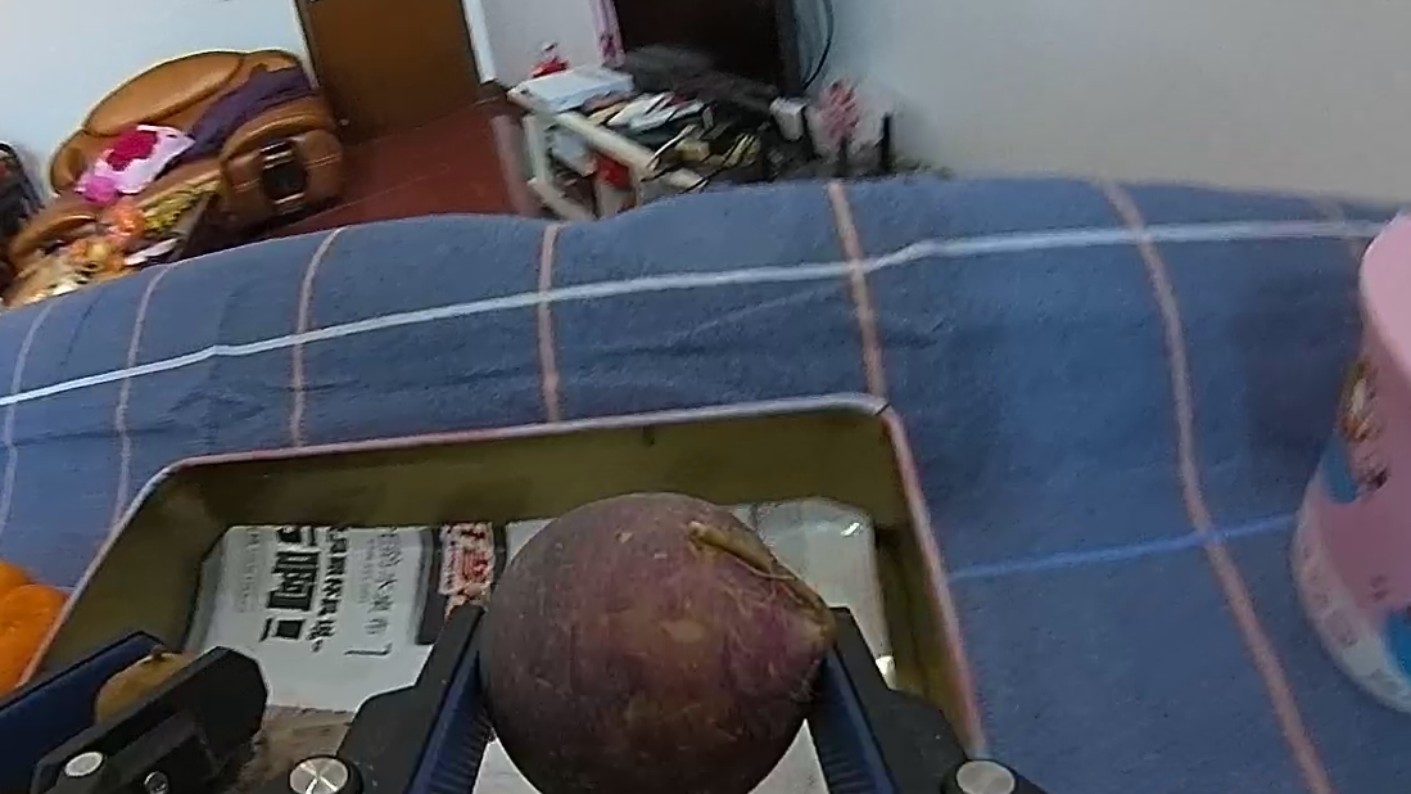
Query: Tell me if the round purple-brown fruit is wider than 1 inch.
Result: yes
Query: what is distance of the round purple-brown fruit to the camera
Roughly is fine. Don't use digits.
Result: four inches
